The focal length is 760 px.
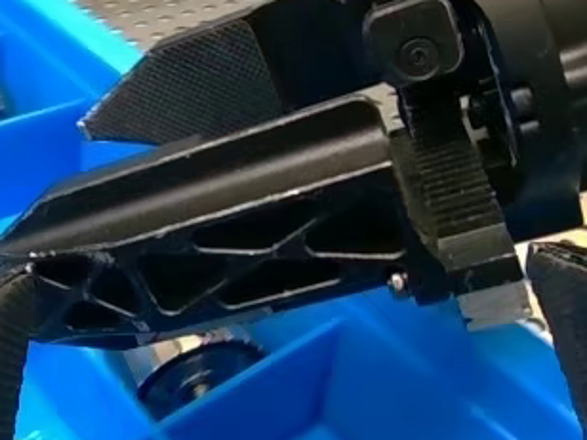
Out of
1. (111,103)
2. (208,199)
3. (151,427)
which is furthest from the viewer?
(111,103)

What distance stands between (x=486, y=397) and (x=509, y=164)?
0.057m

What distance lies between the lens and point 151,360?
6.79 inches

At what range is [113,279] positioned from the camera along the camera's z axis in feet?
0.340

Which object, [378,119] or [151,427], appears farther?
[151,427]

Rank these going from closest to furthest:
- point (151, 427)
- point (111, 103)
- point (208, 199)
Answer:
point (208, 199)
point (151, 427)
point (111, 103)

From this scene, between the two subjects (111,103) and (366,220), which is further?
(111,103)

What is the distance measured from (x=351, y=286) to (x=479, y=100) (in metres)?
0.033

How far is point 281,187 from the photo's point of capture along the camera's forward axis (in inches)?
3.83

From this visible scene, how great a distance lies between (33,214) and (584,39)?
8.1 centimetres

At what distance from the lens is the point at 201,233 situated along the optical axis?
0.099 m

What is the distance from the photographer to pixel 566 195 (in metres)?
0.111

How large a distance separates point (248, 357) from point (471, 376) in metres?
0.053

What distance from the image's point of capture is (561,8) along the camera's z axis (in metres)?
0.103

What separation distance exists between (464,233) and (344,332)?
0.078 meters

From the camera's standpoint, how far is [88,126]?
188 millimetres

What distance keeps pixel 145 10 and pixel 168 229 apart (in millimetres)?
339

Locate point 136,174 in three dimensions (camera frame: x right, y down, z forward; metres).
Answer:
(-0.022, -0.006, 0.104)

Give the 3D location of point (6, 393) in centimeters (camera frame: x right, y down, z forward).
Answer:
(-3.5, 2.1, 8.9)

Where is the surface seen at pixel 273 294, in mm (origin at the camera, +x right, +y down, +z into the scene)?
(-3, 10, 106)

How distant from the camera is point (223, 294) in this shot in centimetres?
10.5

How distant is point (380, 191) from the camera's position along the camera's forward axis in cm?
9.7

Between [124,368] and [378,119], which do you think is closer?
[378,119]
